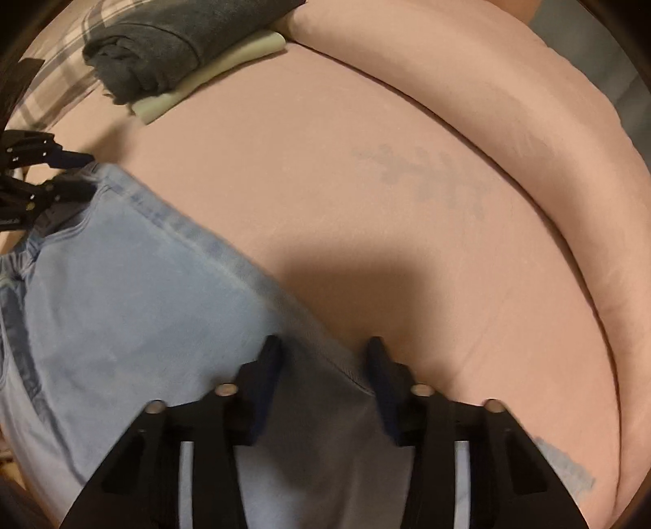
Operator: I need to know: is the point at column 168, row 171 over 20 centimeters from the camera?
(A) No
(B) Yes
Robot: A
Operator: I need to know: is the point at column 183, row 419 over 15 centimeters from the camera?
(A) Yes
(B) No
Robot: B
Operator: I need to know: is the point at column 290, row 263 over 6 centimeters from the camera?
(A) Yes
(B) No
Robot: A
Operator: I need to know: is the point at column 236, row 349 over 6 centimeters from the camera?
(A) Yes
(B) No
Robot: A
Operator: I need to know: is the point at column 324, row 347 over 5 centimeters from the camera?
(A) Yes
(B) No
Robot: A
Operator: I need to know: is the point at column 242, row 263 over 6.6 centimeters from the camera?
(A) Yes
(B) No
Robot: A
